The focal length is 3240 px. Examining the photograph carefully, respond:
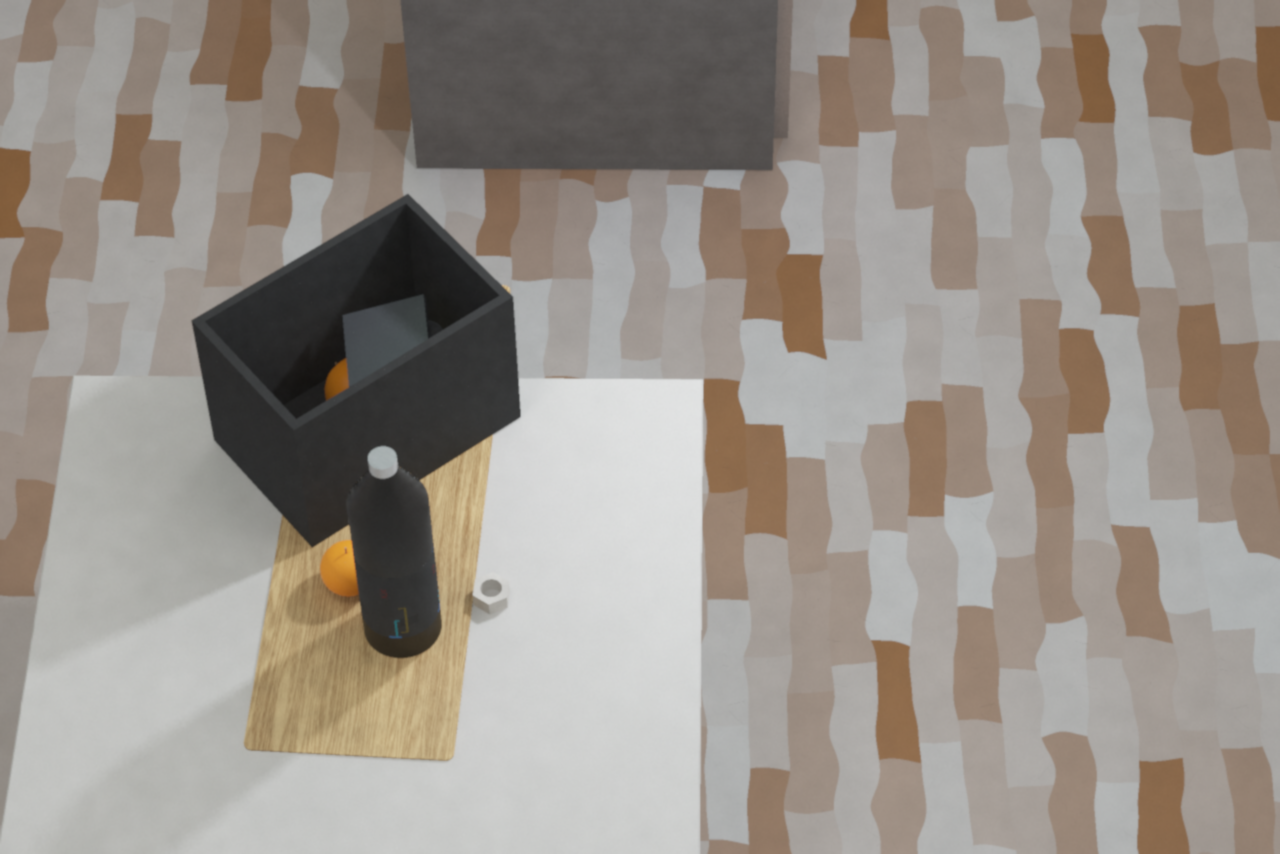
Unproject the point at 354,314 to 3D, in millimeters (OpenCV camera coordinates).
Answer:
(-330, -130, 3738)

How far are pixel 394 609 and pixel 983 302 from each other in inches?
62.48

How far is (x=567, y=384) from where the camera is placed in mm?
3837

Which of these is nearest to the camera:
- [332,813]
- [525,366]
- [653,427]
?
[332,813]

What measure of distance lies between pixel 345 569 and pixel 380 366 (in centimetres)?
24.5

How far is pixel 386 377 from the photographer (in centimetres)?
356.9

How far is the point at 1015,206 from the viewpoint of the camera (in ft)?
16.29

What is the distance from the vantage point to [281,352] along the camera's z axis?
3.75 meters

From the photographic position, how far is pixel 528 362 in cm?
478.8

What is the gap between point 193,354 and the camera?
15.763ft

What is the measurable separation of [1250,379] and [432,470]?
1.52 metres

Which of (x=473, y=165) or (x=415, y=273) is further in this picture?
(x=473, y=165)

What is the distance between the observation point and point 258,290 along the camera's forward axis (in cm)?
364.1

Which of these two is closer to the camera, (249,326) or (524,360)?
(249,326)

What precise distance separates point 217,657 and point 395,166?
1.57m

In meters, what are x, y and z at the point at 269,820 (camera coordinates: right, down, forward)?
(-0.398, 0.423, 3.476)

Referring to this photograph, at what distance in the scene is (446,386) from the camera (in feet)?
12.00
